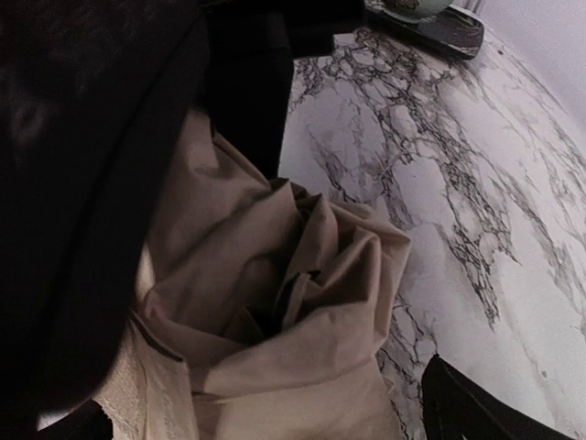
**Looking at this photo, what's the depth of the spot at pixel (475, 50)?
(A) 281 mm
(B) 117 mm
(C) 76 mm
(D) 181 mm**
A

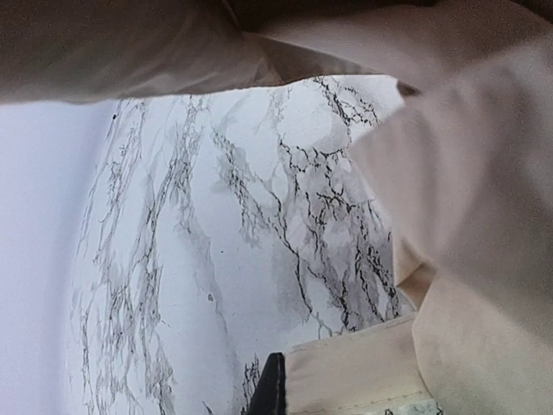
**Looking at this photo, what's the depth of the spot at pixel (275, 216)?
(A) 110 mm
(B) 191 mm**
B

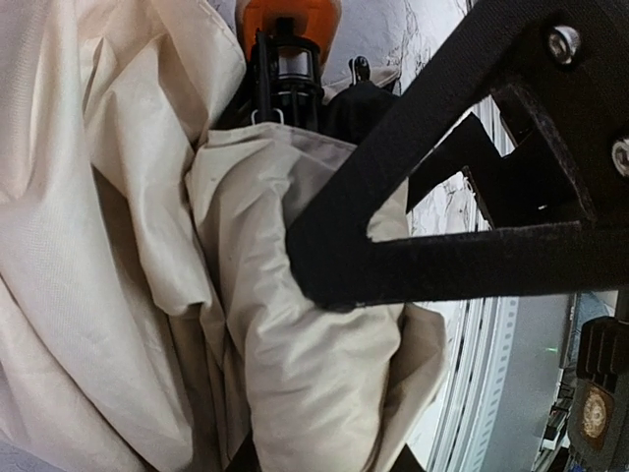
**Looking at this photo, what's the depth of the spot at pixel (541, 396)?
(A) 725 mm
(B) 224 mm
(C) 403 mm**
C

